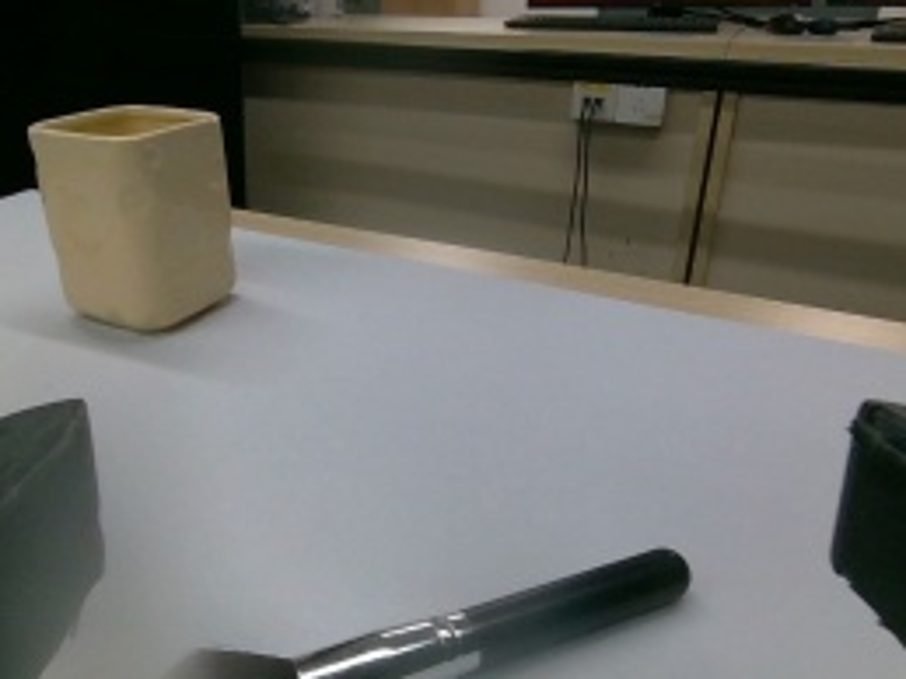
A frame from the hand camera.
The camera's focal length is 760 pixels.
Query: If this photo were printed on thin paper, held up to a light and viewed from the back, on which side would the cup be: left or right?
Result: Right.
Query: If you stood opposite the camera facing the lens, which side is the cup on, right or left?
Result: Right.
